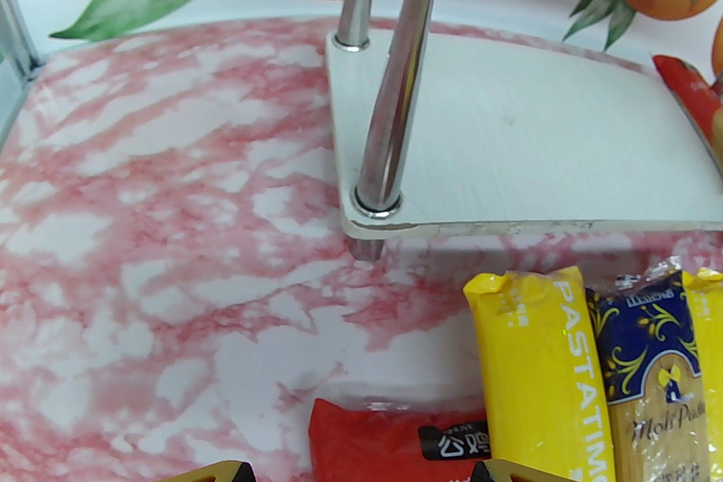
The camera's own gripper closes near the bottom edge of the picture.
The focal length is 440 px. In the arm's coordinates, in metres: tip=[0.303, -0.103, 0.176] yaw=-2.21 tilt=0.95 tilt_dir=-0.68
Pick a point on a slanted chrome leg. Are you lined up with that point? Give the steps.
Slanted chrome leg: pixel (393, 93)
Going straight down, the gripper lands at: (322, 472)
Gap right in the image ~ 0.022 m
Gap up in the image ~ 0.141 m
Image right, in the arm's axes = (cos(yaw), sin(yaw)) = (cos(-2.21), sin(-2.21)) = (-0.597, -0.803)
Image up, in the arm's axes = (-sin(yaw), cos(yaw)) = (0.803, -0.597)
Move = gap right * image right + gap up * image up = 0.022 * (-0.597, -0.803) + 0.141 * (0.803, -0.597) = (0.100, -0.102) m
Target = tip + move = (0.303, -0.103) + (0.100, -0.102) = (0.403, -0.205) m
Length of the move = sqrt(0.100**2 + (-0.102)**2) = 0.143 m
Lined up (within 0.02 m)? 0.143 >= 0.02, so no
